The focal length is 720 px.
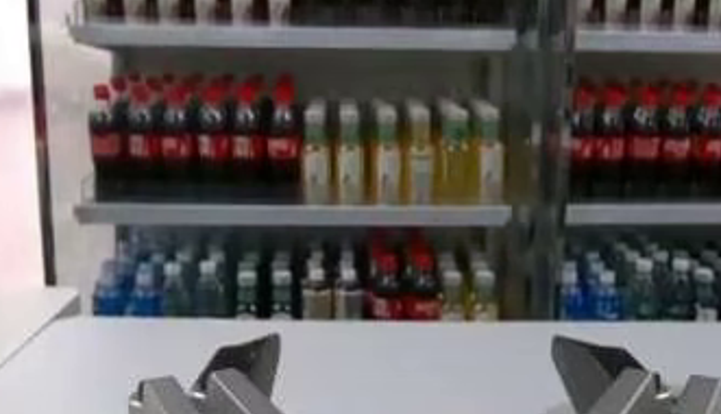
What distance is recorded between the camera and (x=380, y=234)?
1.651 m

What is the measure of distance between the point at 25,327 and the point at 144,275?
32.09 inches

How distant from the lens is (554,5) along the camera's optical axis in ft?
4.310

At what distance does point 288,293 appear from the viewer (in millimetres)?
1493

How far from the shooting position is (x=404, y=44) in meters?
1.385

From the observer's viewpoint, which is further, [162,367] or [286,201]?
[286,201]

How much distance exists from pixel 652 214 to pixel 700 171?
0.158 m

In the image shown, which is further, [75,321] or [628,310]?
[628,310]

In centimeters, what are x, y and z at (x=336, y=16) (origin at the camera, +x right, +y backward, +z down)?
(-4.7, -142.7, -38.4)

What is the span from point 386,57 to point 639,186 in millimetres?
637

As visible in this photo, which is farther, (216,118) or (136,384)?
(216,118)

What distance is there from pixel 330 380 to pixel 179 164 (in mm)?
925

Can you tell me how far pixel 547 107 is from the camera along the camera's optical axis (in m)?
1.339

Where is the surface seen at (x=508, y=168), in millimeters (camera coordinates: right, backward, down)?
(307, -1472, -80)

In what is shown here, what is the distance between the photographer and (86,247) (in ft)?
5.328

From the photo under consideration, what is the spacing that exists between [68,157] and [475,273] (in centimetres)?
88.8

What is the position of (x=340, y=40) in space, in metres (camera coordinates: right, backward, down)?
(-0.037, -1.376, -0.323)

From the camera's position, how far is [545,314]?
143.8cm

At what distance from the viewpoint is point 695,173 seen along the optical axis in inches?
59.30

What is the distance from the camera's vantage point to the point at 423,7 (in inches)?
56.66

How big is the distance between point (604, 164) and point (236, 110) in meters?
0.769
